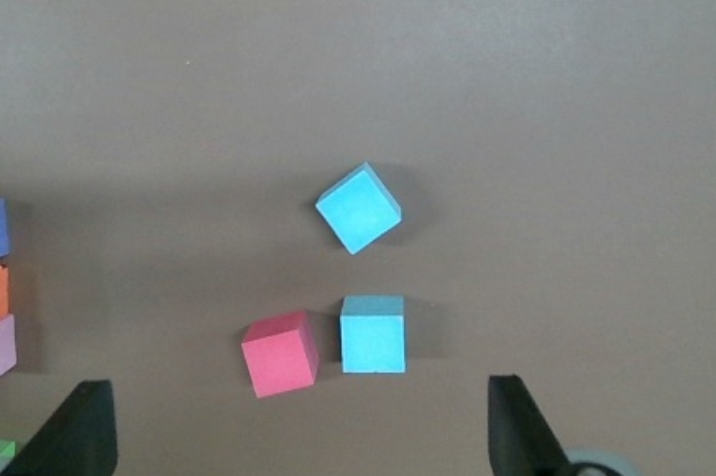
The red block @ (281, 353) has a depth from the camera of 62.6 centimetres.
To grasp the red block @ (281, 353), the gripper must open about 7.3 centimetres.
